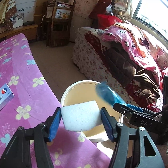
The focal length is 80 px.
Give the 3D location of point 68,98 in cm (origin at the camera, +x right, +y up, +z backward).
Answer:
(-6.5, -5.7, -31.8)

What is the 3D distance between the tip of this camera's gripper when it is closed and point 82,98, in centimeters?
30.1

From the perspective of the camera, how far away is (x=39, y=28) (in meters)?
1.06

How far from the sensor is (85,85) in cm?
36.3

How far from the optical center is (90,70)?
30.36 inches

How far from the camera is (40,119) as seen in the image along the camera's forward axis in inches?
5.14

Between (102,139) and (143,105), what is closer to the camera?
(102,139)

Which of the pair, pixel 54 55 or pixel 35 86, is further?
pixel 54 55

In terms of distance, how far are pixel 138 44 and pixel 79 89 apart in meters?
0.60

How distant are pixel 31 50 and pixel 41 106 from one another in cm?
125.2

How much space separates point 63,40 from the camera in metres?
1.21

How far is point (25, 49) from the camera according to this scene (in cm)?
26.8

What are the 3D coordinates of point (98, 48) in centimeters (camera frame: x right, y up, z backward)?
(11.8, 28.2, -57.5)

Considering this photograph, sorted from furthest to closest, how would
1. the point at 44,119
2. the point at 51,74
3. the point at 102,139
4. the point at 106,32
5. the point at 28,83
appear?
the point at 51,74 → the point at 106,32 → the point at 102,139 → the point at 28,83 → the point at 44,119

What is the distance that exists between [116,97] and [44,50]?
126.0 centimetres

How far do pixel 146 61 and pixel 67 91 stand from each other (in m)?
0.61

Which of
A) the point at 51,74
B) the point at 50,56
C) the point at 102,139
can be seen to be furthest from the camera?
the point at 50,56

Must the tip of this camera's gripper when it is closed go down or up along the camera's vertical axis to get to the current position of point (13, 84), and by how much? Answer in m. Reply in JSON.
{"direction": "up", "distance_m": 0.044}

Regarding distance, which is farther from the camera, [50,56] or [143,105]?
[50,56]

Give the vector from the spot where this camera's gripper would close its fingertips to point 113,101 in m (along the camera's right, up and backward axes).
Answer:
(0.074, 0.002, -0.044)

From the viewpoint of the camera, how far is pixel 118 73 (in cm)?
49.8

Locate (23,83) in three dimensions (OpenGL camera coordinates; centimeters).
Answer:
(-16.1, 0.4, -16.7)

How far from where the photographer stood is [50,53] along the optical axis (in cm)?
104.1

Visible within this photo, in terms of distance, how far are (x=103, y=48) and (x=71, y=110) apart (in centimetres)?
57.4

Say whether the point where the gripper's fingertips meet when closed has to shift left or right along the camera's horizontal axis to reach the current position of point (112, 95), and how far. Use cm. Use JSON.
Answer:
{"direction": "right", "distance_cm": 7.2}

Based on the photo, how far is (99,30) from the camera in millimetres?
574

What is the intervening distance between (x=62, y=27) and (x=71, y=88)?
1.38 meters
